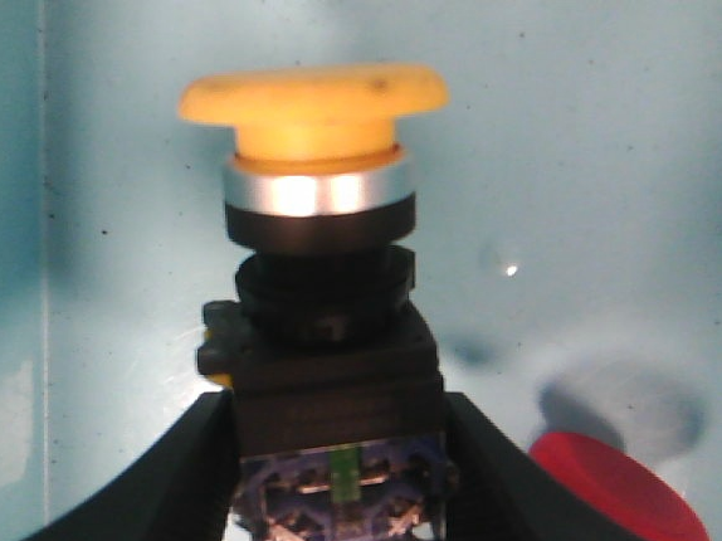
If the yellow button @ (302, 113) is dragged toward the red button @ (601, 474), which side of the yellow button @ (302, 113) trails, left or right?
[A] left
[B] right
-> [A] left
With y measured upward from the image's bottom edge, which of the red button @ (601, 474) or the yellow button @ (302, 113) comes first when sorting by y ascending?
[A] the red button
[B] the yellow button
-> [A] the red button
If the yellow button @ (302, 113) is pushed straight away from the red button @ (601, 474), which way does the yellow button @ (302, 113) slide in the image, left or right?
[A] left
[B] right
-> [A] left
